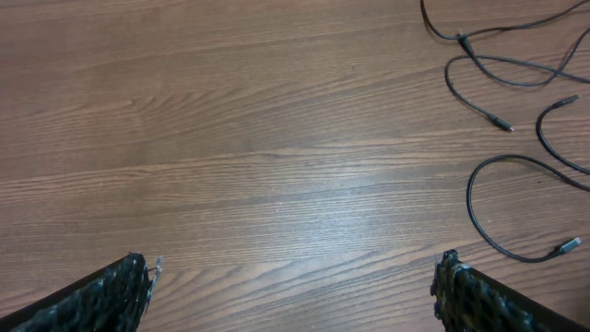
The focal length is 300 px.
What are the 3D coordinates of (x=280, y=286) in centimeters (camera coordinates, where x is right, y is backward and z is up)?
(-2.0, -38.7, -15.5)

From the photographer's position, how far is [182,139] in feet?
1.539

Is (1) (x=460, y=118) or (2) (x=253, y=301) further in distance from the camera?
(1) (x=460, y=118)

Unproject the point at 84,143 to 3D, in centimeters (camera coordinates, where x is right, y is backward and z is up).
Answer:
(-33.8, -47.3, 3.7)

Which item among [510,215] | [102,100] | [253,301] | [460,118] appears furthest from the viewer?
[102,100]

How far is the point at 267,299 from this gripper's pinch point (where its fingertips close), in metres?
0.320

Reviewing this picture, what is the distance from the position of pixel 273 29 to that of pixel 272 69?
89mm

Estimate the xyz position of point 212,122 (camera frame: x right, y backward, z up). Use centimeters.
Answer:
(-13.3, -47.8, 7.1)

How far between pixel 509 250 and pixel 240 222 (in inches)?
14.28

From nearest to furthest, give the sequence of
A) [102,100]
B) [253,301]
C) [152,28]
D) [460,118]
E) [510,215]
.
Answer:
[253,301] < [510,215] < [460,118] < [102,100] < [152,28]

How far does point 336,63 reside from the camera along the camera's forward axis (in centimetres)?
51.0

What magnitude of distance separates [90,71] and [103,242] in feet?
1.016

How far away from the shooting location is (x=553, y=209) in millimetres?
408

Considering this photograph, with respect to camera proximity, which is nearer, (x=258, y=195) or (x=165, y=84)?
(x=258, y=195)

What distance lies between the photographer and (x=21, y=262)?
16.15 inches

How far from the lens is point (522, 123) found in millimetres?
456

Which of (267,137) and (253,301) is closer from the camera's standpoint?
(253,301)

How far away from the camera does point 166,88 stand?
0.505 m

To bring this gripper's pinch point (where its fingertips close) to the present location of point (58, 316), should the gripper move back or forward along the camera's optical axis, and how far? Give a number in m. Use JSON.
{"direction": "back", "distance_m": 0.033}

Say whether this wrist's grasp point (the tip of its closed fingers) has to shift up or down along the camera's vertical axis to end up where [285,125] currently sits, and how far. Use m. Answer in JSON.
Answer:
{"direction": "up", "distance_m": 0.097}

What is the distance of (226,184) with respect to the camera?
0.439m

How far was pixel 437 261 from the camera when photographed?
39.0 cm

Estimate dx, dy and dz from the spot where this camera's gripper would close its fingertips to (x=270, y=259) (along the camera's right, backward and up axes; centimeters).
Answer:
(-3.3, -30.4, -9.1)

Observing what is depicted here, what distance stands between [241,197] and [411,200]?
0.794 ft

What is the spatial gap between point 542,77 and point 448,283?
0.560 metres

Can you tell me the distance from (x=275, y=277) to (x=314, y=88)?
0.298 metres

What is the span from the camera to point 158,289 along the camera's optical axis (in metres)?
0.392
